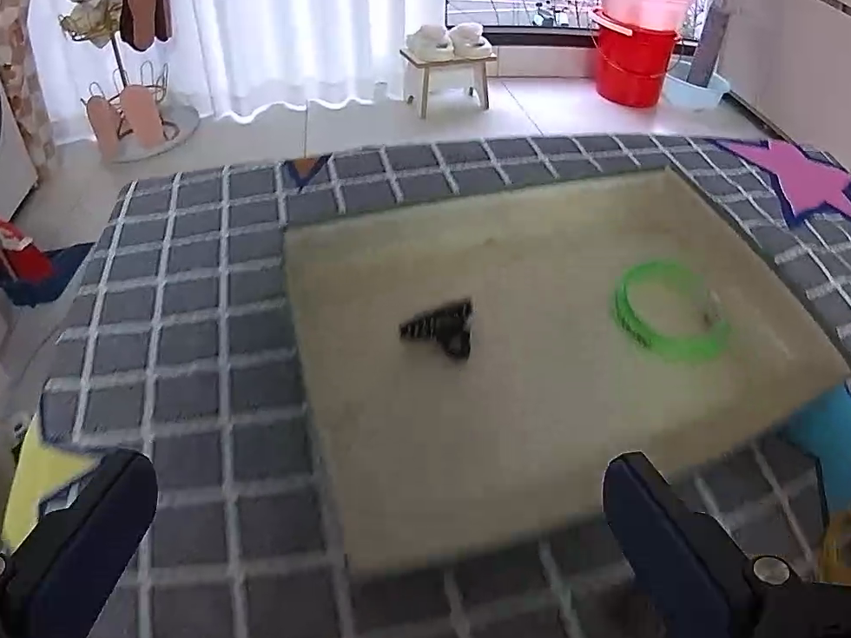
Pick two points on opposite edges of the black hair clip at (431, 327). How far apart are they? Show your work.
Physical size: about 3.6 cm
Opposite edges: (399, 326), (469, 329)
Apparent size = sqrt((469 - 399)^2 + (329 - 326)^2) = 70 px
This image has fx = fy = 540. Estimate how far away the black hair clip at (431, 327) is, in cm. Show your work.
Depth = focal length * physical size / apparent size = 540 * 3.6 / 70 = 27.8 cm
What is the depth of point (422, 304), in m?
0.305
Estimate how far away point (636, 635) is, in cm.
16.8
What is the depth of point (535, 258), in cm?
32.8
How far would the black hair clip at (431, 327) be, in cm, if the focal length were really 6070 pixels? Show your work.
Depth = focal length * physical size / apparent size = 6070 * 3.6 / 70 = 312.2 cm
